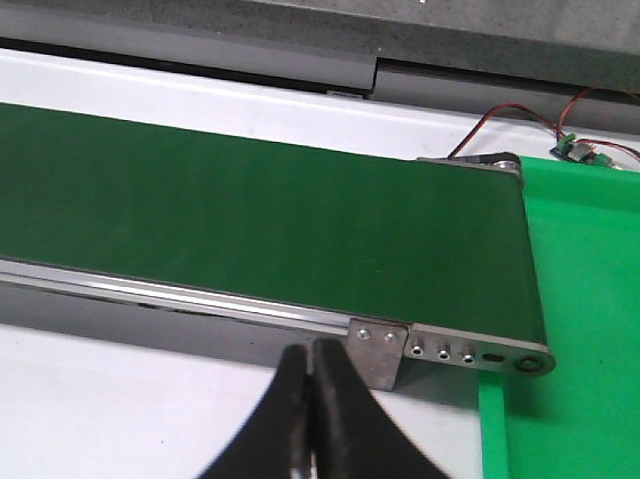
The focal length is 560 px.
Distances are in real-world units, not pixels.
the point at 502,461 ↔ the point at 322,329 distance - 121 millimeters
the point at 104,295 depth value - 340 millimeters
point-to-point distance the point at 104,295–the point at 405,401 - 199 millimeters
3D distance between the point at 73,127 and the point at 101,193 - 77 millimeters
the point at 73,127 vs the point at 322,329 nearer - the point at 322,329
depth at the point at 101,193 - 374 millimeters
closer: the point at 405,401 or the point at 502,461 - the point at 502,461
